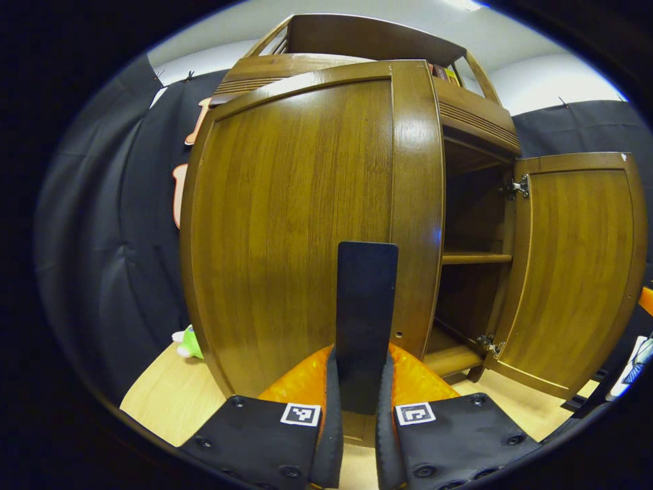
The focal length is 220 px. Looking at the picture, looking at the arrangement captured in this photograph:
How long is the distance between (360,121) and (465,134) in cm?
25.8

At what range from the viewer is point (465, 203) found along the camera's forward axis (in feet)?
1.577

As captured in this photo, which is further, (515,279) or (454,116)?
(515,279)

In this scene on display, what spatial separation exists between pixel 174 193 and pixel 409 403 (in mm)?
948

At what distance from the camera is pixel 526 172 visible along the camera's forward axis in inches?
10.70

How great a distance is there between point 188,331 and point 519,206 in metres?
0.895

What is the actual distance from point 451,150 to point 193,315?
1.738ft

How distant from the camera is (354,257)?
0.328ft

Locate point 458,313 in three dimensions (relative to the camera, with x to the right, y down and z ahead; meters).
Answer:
(0.339, 0.206, 0.468)

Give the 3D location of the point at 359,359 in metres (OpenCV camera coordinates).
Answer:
(0.015, 0.066, 0.096)

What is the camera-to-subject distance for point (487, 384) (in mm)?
335

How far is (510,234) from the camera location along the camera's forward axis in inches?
12.89

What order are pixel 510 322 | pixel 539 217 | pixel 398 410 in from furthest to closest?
pixel 510 322 > pixel 539 217 > pixel 398 410

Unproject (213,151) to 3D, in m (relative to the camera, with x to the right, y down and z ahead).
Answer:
(-0.139, -0.125, 0.213)

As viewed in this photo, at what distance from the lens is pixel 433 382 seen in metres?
0.074

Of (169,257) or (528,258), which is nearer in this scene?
(528,258)

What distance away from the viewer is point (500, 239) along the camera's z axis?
35.3cm

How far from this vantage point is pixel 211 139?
0.216m

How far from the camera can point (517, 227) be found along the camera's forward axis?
1.005 feet

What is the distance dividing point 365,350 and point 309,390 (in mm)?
37

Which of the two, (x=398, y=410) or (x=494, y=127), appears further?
(x=494, y=127)

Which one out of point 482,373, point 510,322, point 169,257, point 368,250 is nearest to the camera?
point 368,250

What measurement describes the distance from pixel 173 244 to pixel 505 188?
1.075 metres
